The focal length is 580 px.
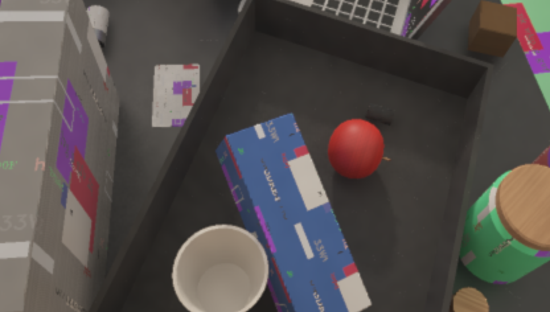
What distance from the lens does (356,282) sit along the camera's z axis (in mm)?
537

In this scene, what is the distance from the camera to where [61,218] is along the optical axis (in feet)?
1.523

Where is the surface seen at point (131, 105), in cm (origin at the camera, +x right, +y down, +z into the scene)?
(-16.7, -6.1, 69.1)

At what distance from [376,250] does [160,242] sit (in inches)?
8.93

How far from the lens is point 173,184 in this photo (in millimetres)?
618

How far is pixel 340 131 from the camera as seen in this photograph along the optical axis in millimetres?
619

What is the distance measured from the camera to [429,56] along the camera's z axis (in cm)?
66.3

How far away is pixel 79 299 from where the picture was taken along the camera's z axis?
51.4 centimetres

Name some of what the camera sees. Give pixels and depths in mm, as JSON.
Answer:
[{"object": "cylinder", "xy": [467, 310], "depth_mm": 570}, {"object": "box", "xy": [292, 226], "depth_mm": 533}]

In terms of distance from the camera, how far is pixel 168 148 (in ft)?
2.193

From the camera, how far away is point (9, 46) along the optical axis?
1.531ft

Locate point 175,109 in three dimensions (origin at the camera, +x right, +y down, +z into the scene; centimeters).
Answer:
(-11.7, -5.6, 69.0)
